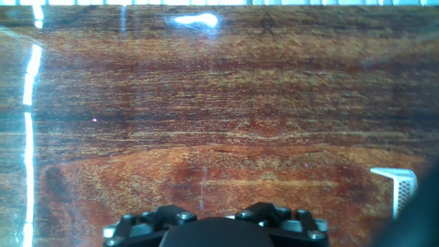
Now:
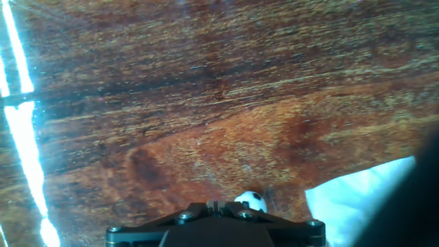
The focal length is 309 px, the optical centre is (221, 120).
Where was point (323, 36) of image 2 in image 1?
[214, 103]
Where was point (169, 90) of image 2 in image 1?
[86, 124]
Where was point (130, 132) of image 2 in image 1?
[50, 151]
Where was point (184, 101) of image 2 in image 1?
[96, 134]
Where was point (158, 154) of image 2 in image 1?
[67, 173]
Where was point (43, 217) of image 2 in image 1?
out of view
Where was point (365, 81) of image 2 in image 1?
[242, 144]
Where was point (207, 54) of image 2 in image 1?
[121, 101]
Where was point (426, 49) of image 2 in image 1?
[293, 127]
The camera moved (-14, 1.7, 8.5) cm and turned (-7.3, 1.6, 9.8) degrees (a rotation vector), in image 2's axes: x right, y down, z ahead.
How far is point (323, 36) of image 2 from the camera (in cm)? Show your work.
In image 1: (214, 103)
Lens distortion: small
Corrected for the turn = (214, 103) rotated by (7.3, -1.6, -9.8) degrees = (199, 65)
Shift in x = 199 - 323 = -124 px
Pixels from centre = 199 - 221 = -22 px
Depth = (focal length * move right - pixels from centre * move ahead) / shift = (309 * (-14) - (-22) * 8.5) / (-124) = (-4326 - (-187)) / (-124) = -4139 / (-124) = 33.4 cm
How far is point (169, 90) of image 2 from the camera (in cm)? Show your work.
In image 1: (86, 124)
Lens distortion: small
Corrected for the turn = (86, 124) rotated by (7.3, -1.6, -9.8) degrees = (75, 109)
Shift in x = 75 - 169 = -94 px
Pixels from centre = 75 - 221 = -146 px
Depth = (focal length * move right - pixels from centre * move ahead) / shift = (309 * (-14) - (-146) * 8.5) / (-94) = (-4326 - (-1241)) / (-94) = -3085 / (-94) = 32.8 cm
